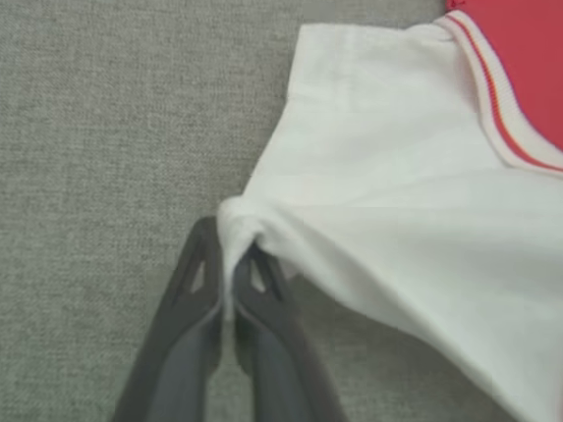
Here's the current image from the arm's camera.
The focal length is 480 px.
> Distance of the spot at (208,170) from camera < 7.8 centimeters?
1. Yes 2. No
2. No
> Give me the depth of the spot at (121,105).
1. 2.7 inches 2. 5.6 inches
2. 5.6 inches
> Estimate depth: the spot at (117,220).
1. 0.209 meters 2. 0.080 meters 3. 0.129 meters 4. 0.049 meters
3. 0.129 meters
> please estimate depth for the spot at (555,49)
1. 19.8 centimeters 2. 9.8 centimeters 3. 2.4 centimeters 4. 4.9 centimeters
1. 19.8 centimeters
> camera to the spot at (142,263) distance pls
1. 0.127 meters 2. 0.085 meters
1. 0.127 meters
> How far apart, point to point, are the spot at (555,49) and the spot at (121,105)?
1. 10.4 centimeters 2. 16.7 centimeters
2. 16.7 centimeters
